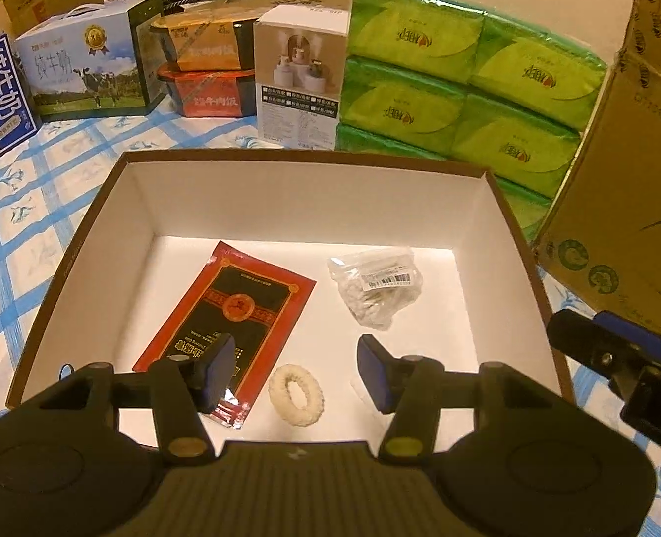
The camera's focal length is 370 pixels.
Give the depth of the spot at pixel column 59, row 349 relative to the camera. 205 mm.
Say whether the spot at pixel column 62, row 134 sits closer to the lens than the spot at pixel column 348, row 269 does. No.
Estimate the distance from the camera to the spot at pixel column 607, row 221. 307 mm.
